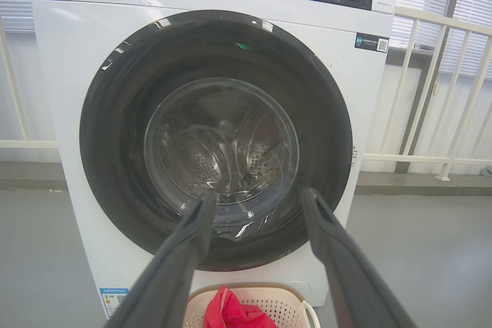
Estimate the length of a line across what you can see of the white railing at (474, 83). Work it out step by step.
True span ≈ 85.8 cm
Endpoints: (457, 164), (487, 27)
Apparent span = √((487 − 457)² + (164 − 27)²) = 140 px
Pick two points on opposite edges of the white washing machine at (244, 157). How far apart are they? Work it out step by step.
True span ≈ 58.8 cm
Endpoints: (61, 157), (361, 157)
Apparent span = 361 − 61 = 300 px
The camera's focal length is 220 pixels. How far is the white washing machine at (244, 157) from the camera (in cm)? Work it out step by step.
Depth = focal length × true span ÷ apparent span = 220 × 58.8 ÷ 300 = 43.1 cm
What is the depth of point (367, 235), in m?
1.066
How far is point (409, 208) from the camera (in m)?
1.389
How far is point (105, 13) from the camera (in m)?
0.332
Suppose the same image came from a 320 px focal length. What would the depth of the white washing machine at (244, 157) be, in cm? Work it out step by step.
Depth = focal length × true span ÷ apparent span = 320 × 58.8 ÷ 300 = 62.7 cm
